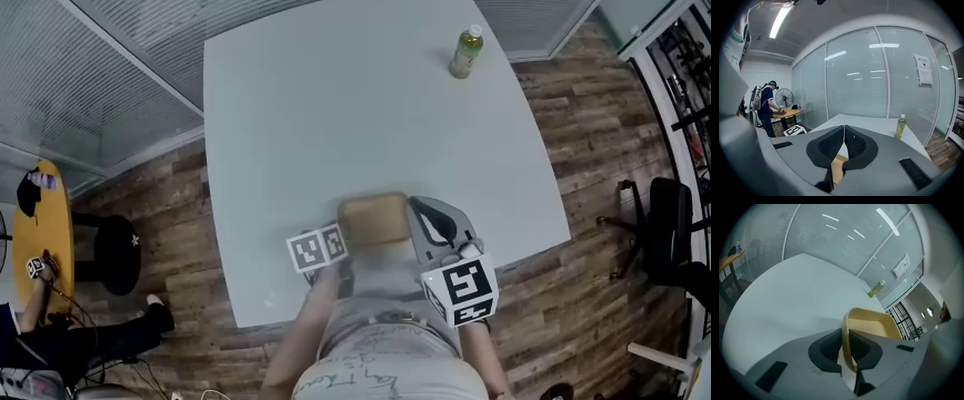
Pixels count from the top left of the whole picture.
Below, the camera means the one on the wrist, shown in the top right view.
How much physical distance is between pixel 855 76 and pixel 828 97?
639 mm

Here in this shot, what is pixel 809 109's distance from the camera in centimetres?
152.5

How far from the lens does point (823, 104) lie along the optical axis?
4.049ft

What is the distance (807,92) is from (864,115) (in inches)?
58.82

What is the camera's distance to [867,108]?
833 mm

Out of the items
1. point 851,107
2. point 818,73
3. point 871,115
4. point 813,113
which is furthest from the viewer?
point 813,113

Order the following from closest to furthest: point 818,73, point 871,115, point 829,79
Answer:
1. point 871,115
2. point 829,79
3. point 818,73

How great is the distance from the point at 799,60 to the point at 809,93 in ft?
4.628

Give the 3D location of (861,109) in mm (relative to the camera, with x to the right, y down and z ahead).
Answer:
(312, 173, 879)

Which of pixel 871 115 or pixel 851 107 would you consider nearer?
pixel 871 115

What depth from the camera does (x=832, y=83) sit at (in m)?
1.079

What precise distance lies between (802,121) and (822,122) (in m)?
1.211

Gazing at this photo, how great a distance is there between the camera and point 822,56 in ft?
3.770

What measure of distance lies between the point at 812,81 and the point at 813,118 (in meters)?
0.979

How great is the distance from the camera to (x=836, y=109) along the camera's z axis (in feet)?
3.584

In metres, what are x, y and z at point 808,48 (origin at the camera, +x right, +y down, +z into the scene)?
(-1.082, -1.599, 1.415)

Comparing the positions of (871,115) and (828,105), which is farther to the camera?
(828,105)

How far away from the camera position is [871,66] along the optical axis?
29.47 inches

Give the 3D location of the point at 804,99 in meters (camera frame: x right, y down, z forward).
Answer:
(-1.093, 0.042, 1.590)

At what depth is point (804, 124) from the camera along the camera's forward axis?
6.127 ft

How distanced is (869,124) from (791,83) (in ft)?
10.338

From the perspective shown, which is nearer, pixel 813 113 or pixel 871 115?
pixel 871 115

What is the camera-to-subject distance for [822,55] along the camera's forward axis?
114.3 cm
